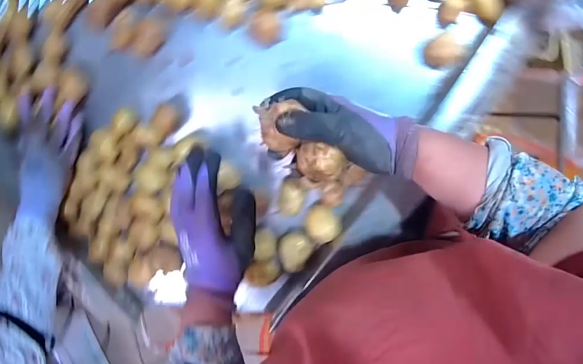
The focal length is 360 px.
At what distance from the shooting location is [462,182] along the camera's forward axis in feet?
0.949

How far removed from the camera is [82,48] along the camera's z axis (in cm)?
40.8

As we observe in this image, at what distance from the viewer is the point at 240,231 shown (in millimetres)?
376

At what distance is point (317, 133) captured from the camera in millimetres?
304

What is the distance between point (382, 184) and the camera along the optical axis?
16.73 inches

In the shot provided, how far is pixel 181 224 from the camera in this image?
374 millimetres

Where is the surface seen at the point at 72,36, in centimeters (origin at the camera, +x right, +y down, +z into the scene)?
(-32.6, -18.7, 41.0)

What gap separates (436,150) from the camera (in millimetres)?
296

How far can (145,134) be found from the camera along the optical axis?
0.438 metres

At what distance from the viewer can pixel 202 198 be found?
36.1 cm
